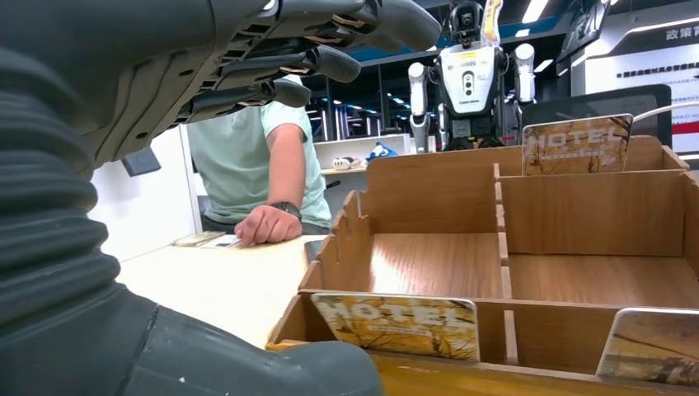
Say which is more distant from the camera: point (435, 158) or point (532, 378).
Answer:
point (435, 158)
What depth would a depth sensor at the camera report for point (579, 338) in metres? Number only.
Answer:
0.146
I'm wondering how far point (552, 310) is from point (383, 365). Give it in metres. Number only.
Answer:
0.073
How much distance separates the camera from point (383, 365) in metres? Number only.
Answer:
0.139
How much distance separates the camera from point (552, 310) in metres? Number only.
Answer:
0.145
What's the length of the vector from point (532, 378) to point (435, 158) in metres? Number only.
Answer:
0.178
